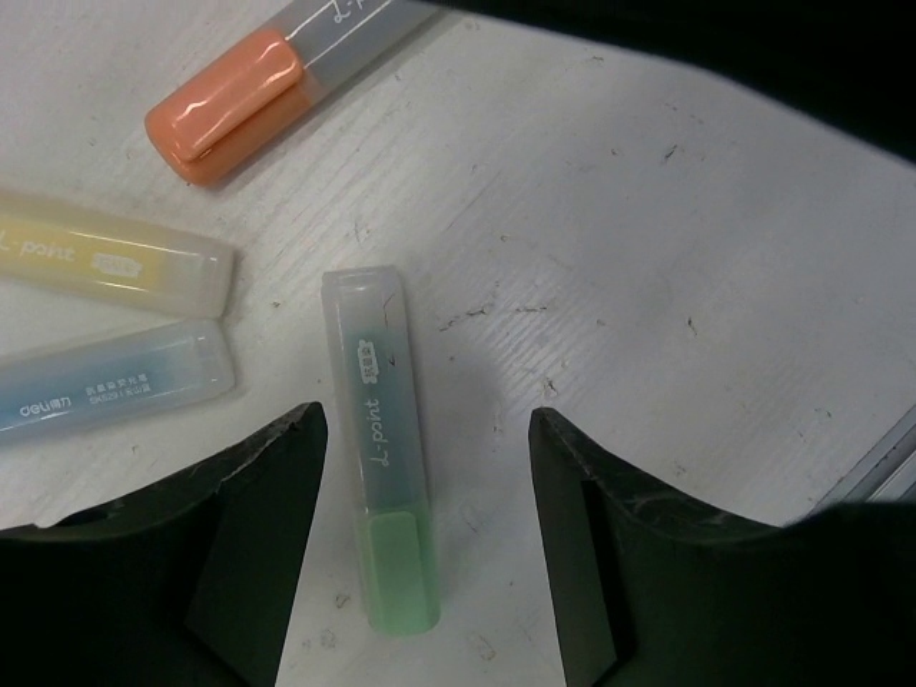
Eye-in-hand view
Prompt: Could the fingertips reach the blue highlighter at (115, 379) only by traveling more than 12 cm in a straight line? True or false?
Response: false

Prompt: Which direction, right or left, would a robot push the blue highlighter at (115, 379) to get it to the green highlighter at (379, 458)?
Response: right

